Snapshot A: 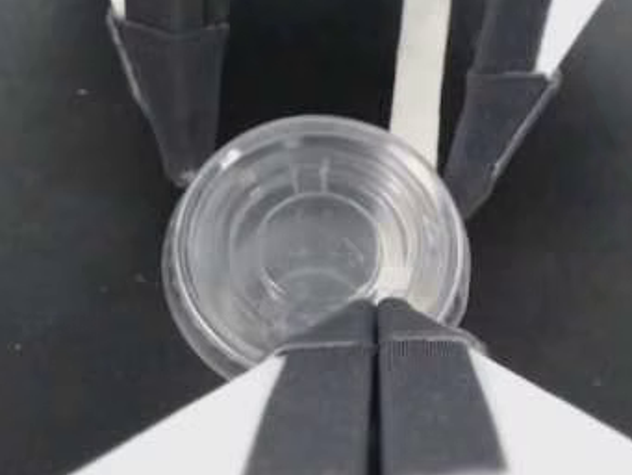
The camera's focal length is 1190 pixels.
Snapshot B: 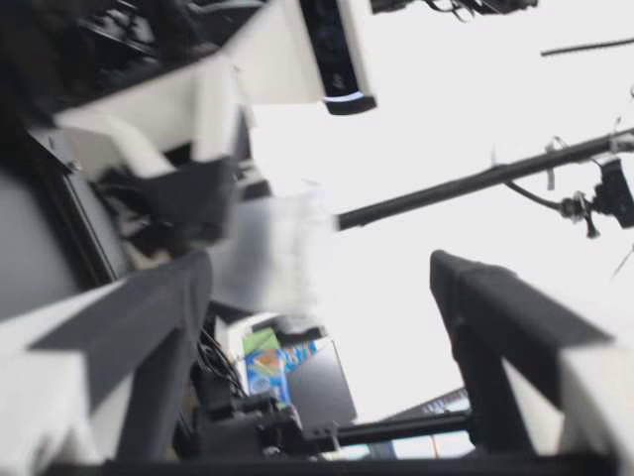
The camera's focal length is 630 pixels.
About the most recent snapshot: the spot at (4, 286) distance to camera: 16 inches.
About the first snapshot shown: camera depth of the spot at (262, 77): 8 inches.
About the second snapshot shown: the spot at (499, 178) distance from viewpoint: 39 inches.
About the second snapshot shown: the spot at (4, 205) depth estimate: 17 inches.
